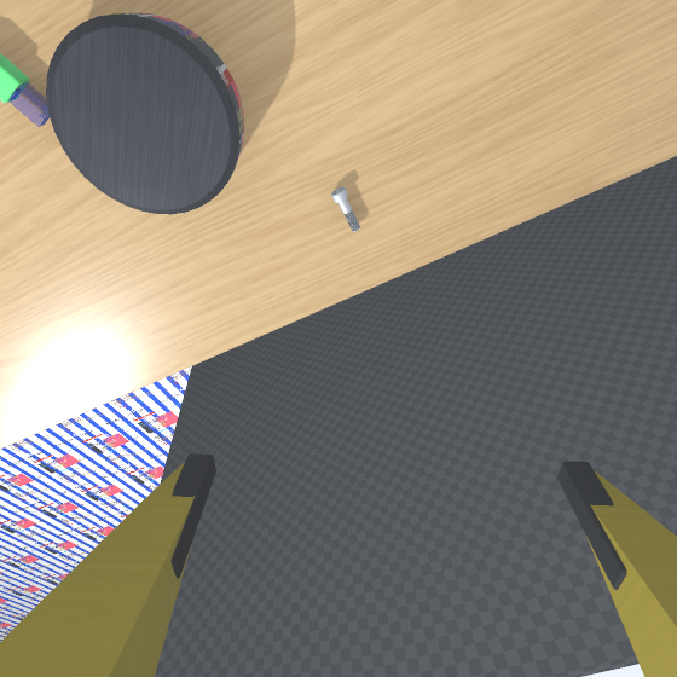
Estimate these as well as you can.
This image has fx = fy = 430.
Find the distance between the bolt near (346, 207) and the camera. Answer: 25.8 cm.
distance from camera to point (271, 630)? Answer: 52.3 cm.
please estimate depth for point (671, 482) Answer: 45.6 cm.
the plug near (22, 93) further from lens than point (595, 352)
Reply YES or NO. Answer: NO.
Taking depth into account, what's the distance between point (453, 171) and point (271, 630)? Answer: 55.1 cm.
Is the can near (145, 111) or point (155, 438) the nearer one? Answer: The can near (145, 111).
